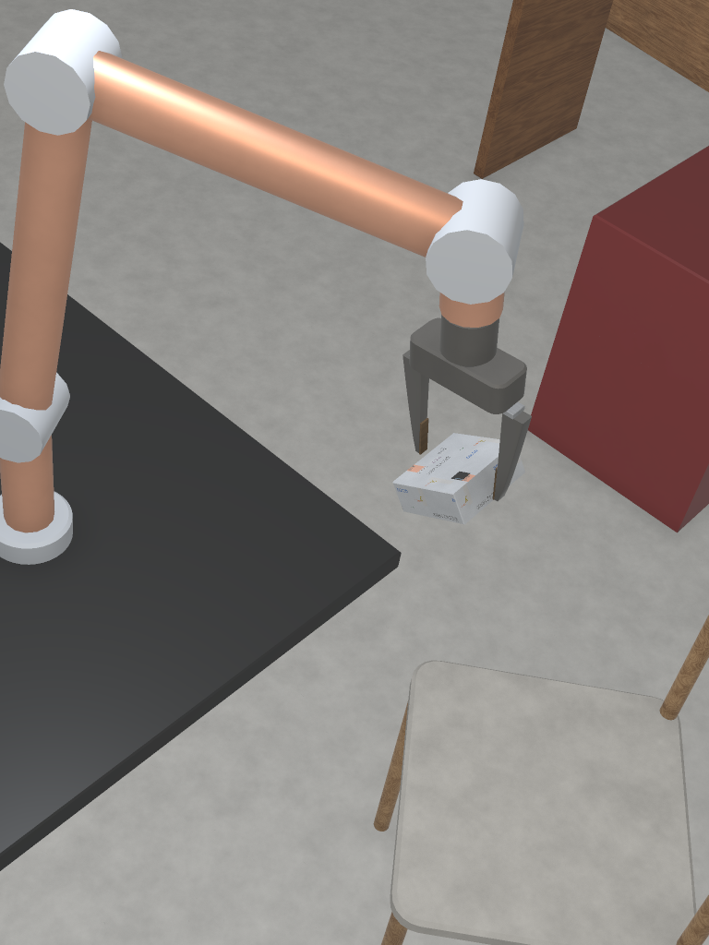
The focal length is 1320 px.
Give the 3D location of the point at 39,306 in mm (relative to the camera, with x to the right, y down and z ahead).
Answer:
(-295, -155, 1240)

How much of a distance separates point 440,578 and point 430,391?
1.927 ft

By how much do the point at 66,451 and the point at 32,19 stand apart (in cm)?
301.6

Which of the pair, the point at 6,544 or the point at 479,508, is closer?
the point at 479,508

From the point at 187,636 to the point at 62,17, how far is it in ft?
2.167

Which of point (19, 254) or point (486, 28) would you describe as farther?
point (486, 28)

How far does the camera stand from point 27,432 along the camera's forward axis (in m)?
1.340

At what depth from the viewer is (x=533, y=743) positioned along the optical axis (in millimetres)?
1965

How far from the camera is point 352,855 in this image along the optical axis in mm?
2306

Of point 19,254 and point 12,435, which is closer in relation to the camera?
point 19,254

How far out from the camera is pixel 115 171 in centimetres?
366.9

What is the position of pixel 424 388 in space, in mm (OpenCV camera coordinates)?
(67, -81, 1269)

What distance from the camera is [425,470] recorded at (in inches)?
51.50

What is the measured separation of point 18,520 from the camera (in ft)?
4.781

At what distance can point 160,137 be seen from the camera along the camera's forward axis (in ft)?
3.549

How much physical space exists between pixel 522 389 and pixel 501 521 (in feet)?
5.739

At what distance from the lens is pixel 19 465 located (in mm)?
1395

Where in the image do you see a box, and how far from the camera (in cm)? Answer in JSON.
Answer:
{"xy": [452, 479], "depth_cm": 127.2}
